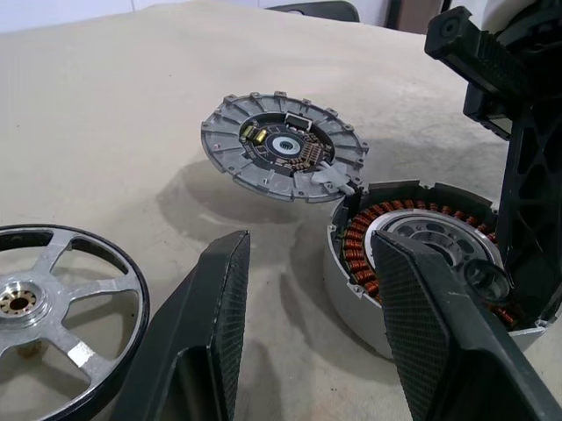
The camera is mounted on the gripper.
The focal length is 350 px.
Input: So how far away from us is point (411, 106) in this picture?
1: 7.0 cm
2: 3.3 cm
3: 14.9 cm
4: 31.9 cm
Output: 4
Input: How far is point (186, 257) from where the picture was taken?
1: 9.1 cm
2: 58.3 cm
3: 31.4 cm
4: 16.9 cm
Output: 4
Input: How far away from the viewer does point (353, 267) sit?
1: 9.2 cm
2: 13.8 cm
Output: 2
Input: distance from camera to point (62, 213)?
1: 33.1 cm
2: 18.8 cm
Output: 2
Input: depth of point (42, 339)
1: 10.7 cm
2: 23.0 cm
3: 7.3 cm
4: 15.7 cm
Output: 1
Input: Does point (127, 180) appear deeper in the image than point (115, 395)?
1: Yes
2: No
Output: 1
